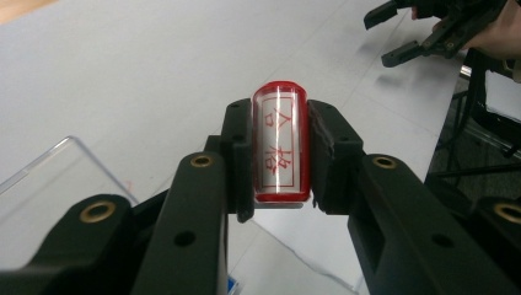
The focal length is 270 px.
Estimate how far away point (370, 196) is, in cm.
7.2
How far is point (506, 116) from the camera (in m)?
0.674
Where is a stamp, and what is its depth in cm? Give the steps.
Location: (280, 145)
Edges: (280, 81), (280, 205)
Span in pixels = 205 - 81 = 124 px
Actual span ≈ 4.9 cm
Depth = focal length * actual span / span in pixels = 270 * 4.9 / 124 = 10.7 cm
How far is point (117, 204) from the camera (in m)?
0.064
